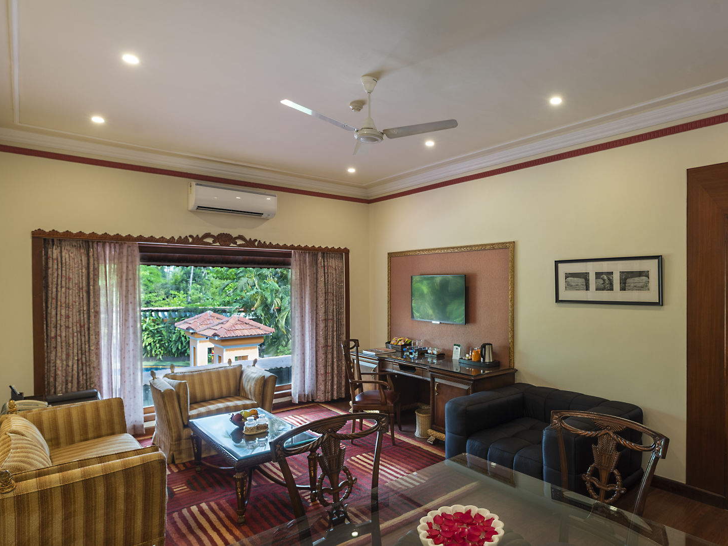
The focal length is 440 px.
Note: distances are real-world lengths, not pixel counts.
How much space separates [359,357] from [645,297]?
317cm

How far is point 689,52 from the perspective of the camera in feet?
8.87

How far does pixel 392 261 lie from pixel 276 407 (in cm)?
252

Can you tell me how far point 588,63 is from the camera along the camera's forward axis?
287 cm

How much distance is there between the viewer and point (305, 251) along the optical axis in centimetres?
602

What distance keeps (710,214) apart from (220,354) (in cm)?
536

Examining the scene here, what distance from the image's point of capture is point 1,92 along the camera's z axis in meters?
3.29

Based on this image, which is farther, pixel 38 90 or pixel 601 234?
pixel 601 234

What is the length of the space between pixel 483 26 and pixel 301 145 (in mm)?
2491

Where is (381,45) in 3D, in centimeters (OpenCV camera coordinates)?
(11, -137, 266)

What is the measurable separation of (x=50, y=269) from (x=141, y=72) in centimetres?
243

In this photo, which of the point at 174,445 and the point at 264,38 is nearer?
the point at 264,38

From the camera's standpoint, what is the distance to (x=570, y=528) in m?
1.81

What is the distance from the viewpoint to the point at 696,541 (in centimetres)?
160

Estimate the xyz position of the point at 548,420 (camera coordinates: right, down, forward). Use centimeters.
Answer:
(165, 132, 394)

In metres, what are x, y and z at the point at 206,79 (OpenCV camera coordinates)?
(-1.10, -1.35, 3.10)

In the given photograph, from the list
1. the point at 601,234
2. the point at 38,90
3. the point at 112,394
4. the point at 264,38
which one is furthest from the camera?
the point at 112,394

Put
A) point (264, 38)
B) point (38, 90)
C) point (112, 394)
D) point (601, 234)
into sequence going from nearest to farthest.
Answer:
point (264, 38) < point (38, 90) < point (601, 234) < point (112, 394)

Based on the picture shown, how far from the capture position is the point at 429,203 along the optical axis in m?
5.60

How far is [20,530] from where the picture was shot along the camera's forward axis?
2.01 m

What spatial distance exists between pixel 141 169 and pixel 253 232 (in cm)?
140

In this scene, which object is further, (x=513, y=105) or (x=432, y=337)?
(x=432, y=337)

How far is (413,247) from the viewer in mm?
5829
